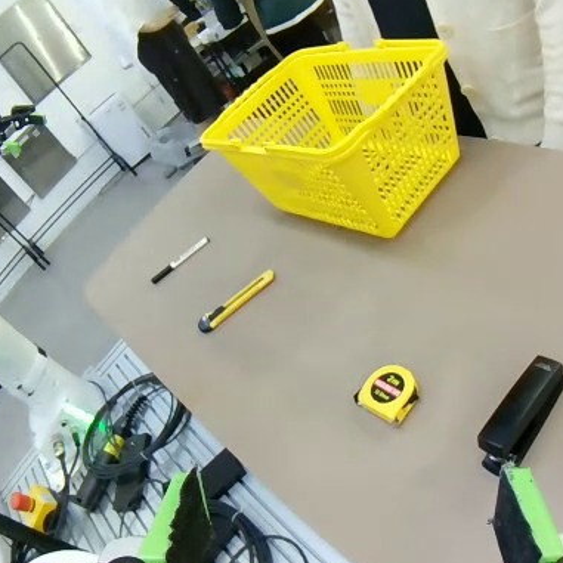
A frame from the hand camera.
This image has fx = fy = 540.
Looking through the camera, the stapler is about 0.464 metres away.
